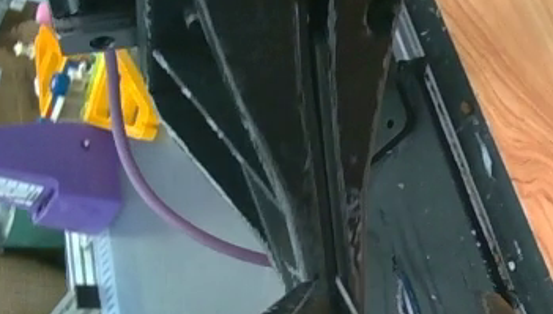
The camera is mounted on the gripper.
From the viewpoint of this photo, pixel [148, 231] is 737 mm away.
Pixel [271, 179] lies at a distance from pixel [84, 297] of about 724 mm.
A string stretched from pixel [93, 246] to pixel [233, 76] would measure 754 mm.
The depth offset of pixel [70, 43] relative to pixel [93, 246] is -672 mm.
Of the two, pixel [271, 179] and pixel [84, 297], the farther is pixel [84, 297].
